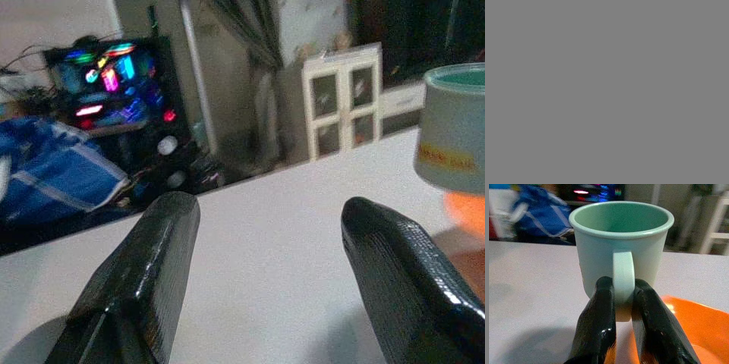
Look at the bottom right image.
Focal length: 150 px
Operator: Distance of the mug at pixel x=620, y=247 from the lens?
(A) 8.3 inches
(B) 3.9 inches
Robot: (B)
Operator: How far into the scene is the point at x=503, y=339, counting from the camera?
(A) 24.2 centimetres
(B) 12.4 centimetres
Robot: (A)
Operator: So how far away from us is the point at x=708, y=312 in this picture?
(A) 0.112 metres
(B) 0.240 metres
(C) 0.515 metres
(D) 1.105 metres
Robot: (B)
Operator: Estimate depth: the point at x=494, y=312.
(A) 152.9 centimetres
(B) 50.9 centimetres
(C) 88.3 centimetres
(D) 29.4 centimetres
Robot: (D)
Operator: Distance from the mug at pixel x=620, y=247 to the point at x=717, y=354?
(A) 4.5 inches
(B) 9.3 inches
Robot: (B)
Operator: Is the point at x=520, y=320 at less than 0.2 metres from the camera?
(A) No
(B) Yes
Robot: (A)
